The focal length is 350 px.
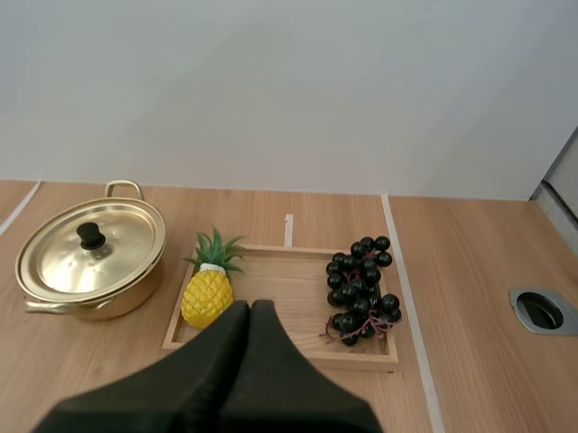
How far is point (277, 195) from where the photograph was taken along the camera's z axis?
24.12 inches

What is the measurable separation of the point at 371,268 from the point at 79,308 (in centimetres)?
33.0

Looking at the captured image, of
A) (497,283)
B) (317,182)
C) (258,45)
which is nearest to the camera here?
(258,45)

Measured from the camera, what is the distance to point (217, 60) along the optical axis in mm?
466

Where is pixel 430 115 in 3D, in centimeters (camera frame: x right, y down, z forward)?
(20.4, -15.2, 51.4)

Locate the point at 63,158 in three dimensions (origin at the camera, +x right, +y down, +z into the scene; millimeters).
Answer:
(-385, -103, 588)

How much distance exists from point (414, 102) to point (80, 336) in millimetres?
536

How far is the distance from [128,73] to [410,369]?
526 mm

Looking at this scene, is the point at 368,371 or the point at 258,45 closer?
the point at 368,371

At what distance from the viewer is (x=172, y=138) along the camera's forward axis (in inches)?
21.83

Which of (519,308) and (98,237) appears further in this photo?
(519,308)

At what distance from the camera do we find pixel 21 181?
2.047 ft

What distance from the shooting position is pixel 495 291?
475mm

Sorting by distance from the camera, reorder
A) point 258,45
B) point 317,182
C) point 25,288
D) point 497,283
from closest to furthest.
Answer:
point 25,288 → point 258,45 → point 497,283 → point 317,182

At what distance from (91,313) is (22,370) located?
0.321 feet

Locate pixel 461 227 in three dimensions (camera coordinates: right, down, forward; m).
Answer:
(0.274, 0.014, 0.563)

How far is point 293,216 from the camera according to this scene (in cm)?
57.4

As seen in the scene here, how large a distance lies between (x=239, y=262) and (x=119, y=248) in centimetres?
15.5

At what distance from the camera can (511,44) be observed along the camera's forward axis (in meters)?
0.441

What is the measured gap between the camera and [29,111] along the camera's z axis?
0.527m

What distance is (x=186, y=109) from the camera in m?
0.518

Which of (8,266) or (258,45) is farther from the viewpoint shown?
(8,266)

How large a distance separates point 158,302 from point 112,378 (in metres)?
0.101
